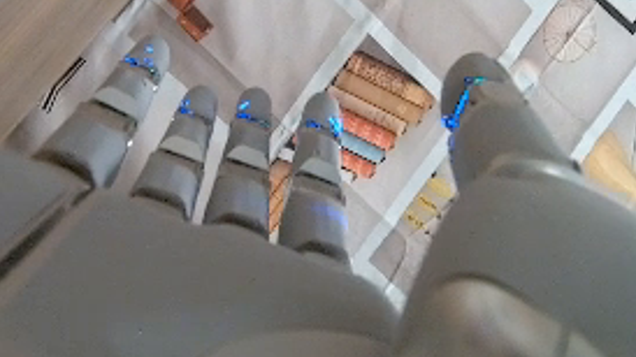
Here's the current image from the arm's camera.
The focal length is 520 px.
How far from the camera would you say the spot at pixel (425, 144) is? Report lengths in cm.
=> approx. 61.4 cm
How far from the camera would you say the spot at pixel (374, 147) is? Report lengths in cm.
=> approx. 60.1 cm
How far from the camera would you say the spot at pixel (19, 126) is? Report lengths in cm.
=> approx. 49.8 cm
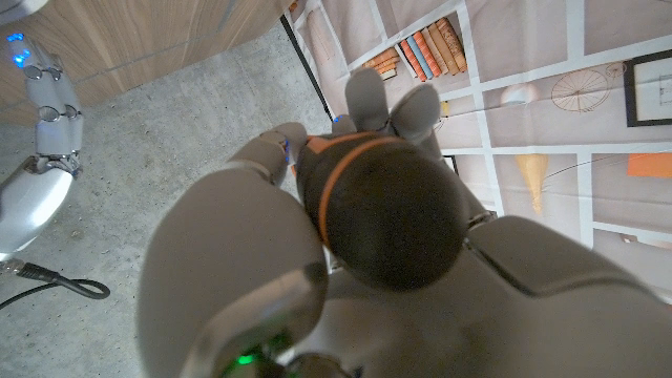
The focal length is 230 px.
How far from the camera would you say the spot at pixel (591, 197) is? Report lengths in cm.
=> approx. 45.0 cm
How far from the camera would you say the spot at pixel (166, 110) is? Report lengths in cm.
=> approx. 75.8 cm
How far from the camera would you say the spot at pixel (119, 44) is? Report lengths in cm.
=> approx. 43.5 cm
